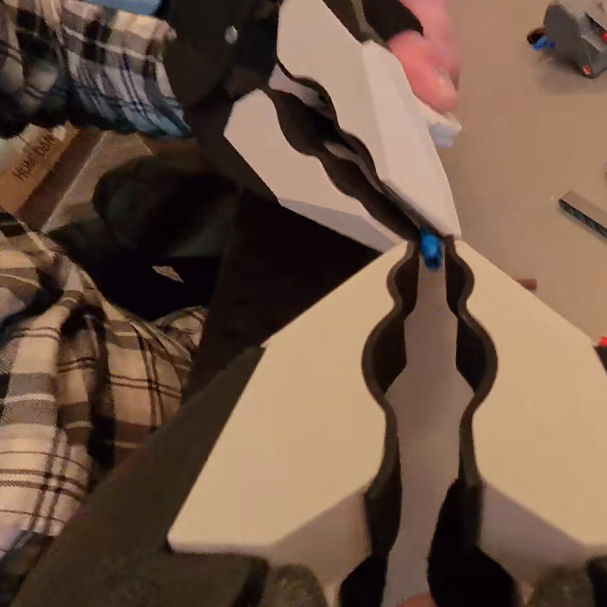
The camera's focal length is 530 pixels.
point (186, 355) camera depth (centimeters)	41.3
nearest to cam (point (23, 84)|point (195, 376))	point (195, 376)
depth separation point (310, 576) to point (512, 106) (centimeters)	27.1
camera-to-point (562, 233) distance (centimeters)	25.1
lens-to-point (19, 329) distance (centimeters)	27.8
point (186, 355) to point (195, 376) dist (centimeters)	13.4
